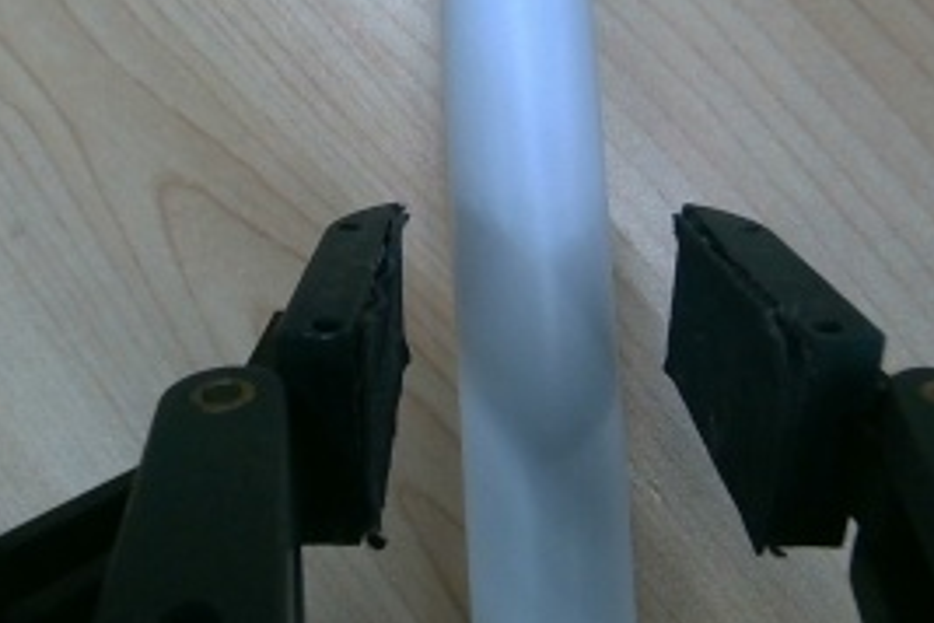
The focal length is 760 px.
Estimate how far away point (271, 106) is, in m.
0.133
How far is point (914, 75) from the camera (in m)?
0.132
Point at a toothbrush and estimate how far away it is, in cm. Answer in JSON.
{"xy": [533, 295], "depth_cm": 11.3}
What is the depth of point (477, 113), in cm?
11.7
